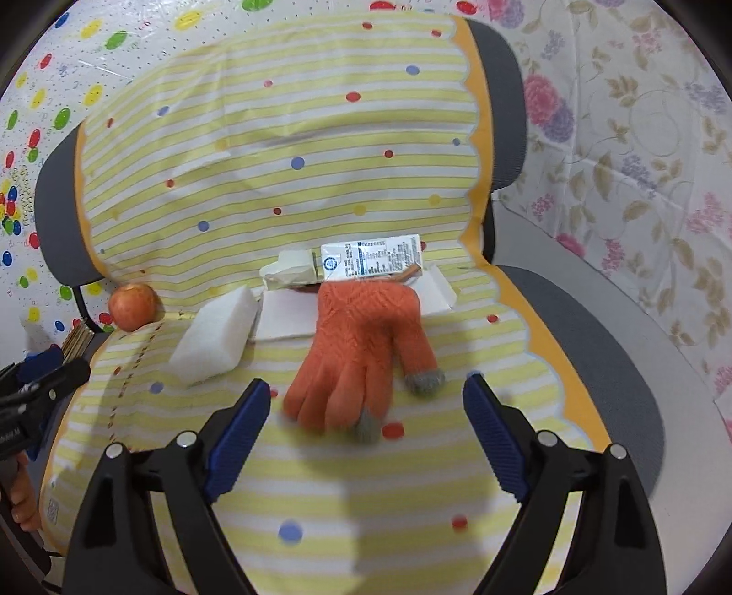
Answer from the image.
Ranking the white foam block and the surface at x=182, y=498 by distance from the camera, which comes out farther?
the white foam block

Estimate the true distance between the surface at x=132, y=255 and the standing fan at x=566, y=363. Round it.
not visible

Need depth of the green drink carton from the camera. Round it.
not in this picture

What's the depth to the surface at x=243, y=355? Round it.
~24 cm

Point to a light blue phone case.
no light blue phone case in this image

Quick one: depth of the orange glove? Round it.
~22 cm

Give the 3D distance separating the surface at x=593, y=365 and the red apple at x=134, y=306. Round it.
~53 cm

